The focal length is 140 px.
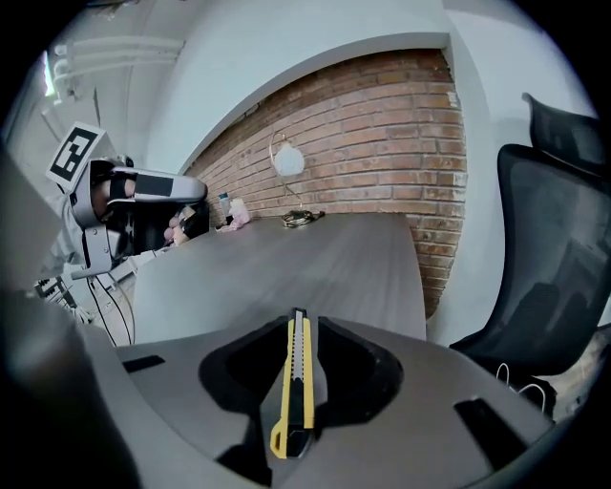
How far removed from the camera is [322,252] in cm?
34.8

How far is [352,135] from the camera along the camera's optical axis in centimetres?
48.4

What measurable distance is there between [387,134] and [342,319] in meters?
0.635

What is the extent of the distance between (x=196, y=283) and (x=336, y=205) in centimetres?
62.4

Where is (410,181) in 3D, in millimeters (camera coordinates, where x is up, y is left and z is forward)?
(249, -411, 455)

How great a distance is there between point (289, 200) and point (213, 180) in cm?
84.7

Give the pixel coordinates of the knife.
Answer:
(293, 381)

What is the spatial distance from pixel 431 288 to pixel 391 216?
43.9 centimetres

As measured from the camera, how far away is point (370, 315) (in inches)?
6.41

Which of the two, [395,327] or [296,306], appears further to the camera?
[296,306]

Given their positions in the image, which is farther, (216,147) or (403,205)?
(216,147)

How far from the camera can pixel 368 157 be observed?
1.624 ft

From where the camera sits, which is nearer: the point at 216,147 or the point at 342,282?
the point at 342,282

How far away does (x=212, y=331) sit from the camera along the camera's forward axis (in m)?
0.174

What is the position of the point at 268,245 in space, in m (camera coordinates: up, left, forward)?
(0.002, 0.112, 0.459)

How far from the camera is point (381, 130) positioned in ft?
1.387

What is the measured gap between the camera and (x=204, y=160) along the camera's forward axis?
1047mm

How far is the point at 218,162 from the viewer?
96.6 cm
